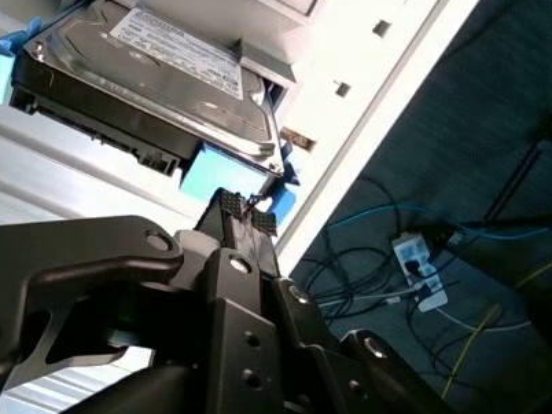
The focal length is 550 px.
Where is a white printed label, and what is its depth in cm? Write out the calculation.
Position in the image: (140, 29)
Edge pixels: (122, 20), (241, 79)
Size in the image = √((241 - 122)² + (79 - 20)²) = 133 px
True size ≈ 6.0 cm
Depth = focal length · true size / size in the image = 550 · 6.0 / 133 = 24.8 cm
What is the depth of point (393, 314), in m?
1.42
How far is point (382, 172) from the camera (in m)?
1.20
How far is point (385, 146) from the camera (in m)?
1.17
